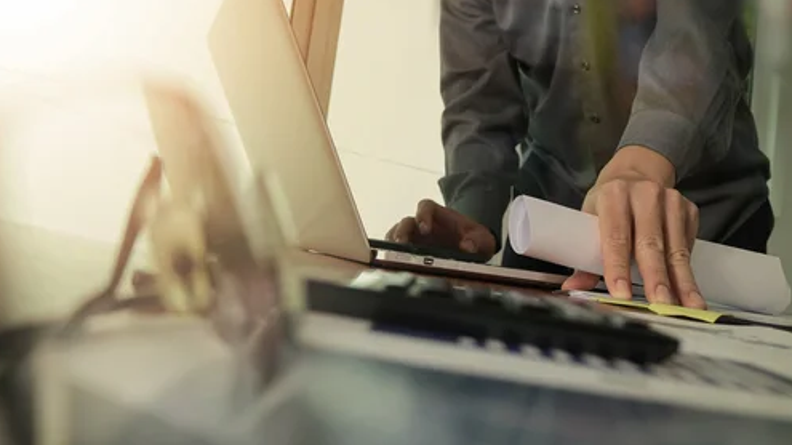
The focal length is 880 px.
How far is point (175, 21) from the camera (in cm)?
125.3
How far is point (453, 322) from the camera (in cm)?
39.0
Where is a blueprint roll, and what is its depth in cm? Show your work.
Position in the image: (708, 256)
Edges: (509, 221), (791, 295)
Size in pixels = √((791 - 509)² + (295 - 221)²) = 292 px
Actual size ≈ 23.3 cm
Distance from the camera = focal length · actual size / size in pixels = 880 · 23.3 / 292 = 70.2 cm
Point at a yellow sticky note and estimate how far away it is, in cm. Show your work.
Position in the image: (663, 309)
Edges: (591, 298), (720, 317)
Size in pixels = √((720 - 591)² + (317 - 298)²) = 130 px
Actual size ≈ 8.4 cm
Distance from the camera = focal length · actual size / size in pixels = 880 · 8.4 / 130 = 56.9 cm
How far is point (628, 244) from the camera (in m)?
0.678
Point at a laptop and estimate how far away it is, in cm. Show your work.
Position in the image: (304, 133)
Edges: (221, 5), (416, 271)
Size in pixels = √((416 - 221)² + (271 - 5)²) = 330 px
Actual size ≈ 27.1 cm
Distance from the camera = focal length · actual size / size in pixels = 880 · 27.1 / 330 = 72.3 cm
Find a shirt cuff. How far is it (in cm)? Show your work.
Position in the image: (664, 138)
Edges: (631, 120), (698, 154)
Size in pixels = √((698 - 631)² + (154 - 120)²) = 75 px
Actual size ≈ 7.0 cm
Distance from the camera = focal length · actual size / size in pixels = 880 · 7.0 / 75 = 82.1 cm
